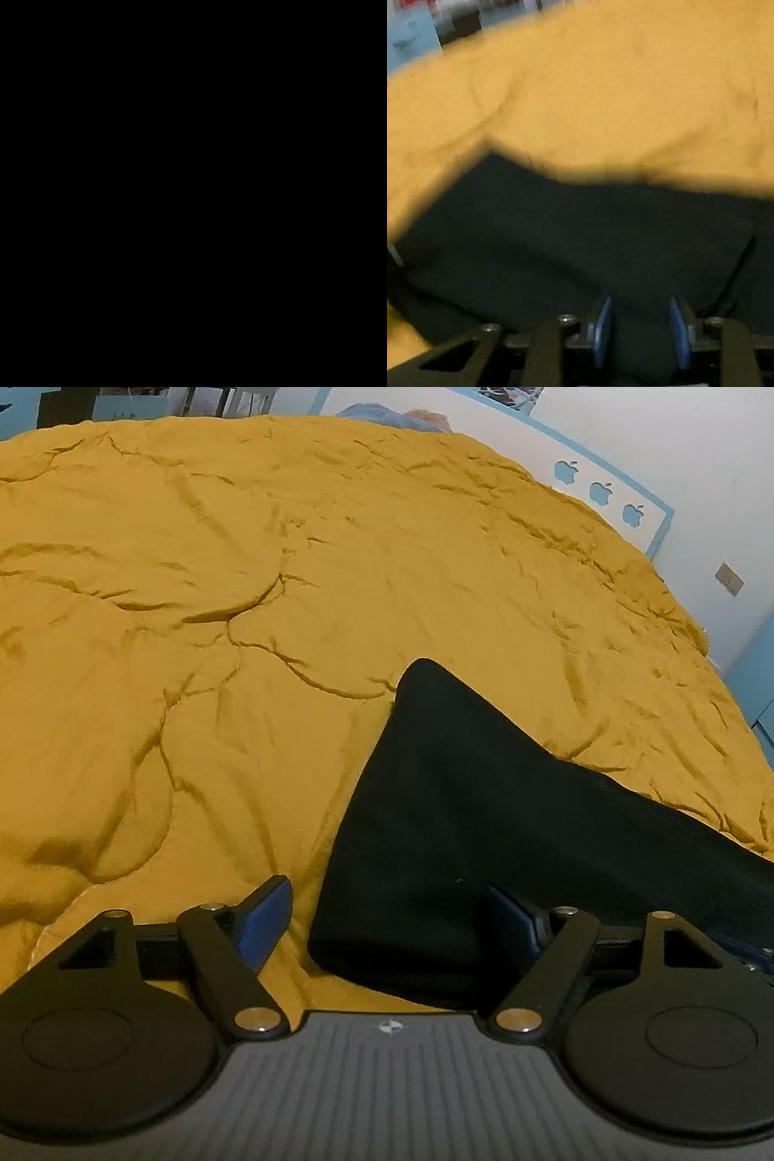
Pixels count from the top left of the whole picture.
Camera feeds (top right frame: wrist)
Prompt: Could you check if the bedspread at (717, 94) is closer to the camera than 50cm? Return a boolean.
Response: True

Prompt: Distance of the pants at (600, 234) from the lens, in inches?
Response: I'd say 6.8in.

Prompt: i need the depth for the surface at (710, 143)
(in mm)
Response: 299mm from the camera.

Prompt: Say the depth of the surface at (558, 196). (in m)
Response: Roughly 0.200m from the viewpoint.

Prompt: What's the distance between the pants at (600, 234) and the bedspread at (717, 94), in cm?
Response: 29.6cm or so.

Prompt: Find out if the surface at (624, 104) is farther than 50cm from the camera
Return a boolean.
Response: False

